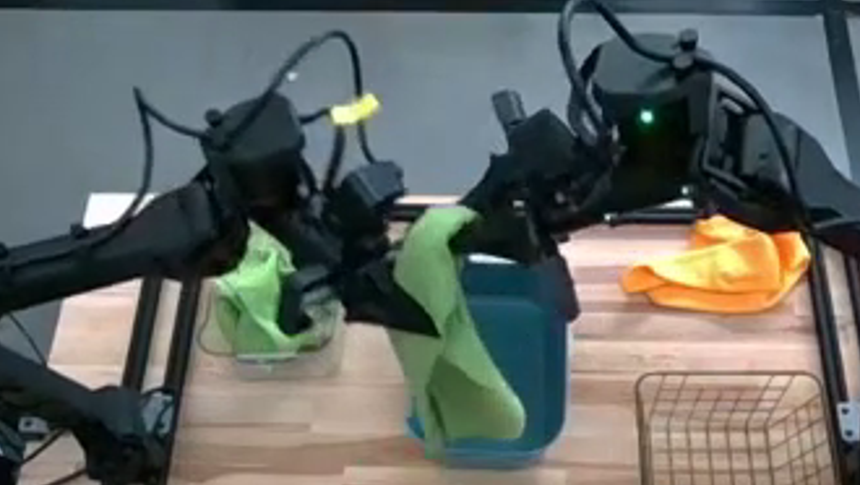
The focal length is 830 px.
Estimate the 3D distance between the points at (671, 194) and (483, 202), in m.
0.138
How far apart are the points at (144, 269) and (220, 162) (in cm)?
12.8
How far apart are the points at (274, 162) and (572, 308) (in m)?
0.247
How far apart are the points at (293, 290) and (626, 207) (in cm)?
24.8
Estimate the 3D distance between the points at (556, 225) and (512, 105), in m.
0.098
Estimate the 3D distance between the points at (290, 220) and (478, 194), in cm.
16.3
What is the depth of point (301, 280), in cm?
59.9
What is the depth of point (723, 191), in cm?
55.3
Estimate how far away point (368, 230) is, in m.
0.671
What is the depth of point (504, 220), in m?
0.597
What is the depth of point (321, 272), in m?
0.612
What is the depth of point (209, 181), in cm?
70.0
